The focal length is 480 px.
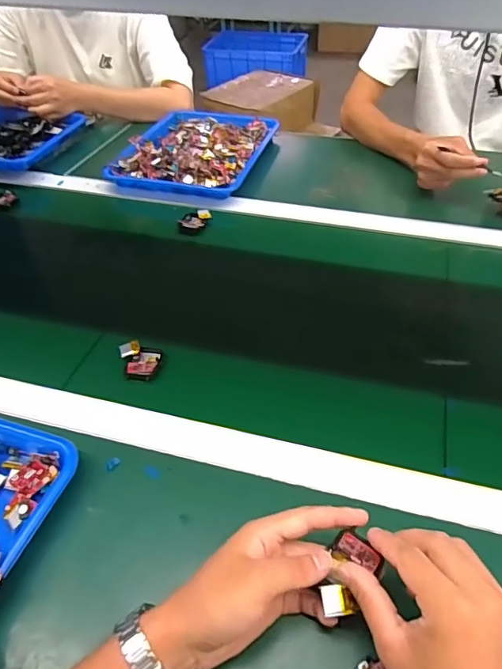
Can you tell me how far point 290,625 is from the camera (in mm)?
366

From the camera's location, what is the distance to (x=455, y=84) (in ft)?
2.84

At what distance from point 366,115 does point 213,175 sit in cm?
33.5

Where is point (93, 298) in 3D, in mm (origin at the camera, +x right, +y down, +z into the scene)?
(-400, -95, 1240)

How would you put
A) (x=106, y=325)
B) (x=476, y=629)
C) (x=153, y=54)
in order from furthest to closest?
(x=106, y=325)
(x=153, y=54)
(x=476, y=629)

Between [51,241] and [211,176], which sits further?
[51,241]

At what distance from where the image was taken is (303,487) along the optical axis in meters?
0.44

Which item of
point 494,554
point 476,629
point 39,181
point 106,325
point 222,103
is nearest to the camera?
point 476,629

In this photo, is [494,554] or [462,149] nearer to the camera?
[494,554]

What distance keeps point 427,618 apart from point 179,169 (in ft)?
2.38

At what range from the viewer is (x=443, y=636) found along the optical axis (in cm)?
26.4

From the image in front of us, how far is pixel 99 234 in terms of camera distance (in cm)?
117.8

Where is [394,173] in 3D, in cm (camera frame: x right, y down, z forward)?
(25.9, -29.0, 83.3)

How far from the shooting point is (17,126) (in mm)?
909

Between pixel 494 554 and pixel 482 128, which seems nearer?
pixel 494 554

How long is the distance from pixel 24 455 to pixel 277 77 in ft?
7.72

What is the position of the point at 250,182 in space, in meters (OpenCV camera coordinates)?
(0.001, -0.295, 0.909)

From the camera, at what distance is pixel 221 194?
2.540ft

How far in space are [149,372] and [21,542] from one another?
202 millimetres

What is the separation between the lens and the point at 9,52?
1.08 metres

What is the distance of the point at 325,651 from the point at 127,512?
197 mm

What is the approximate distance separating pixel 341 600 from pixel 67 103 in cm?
97.5

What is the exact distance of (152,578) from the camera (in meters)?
0.40
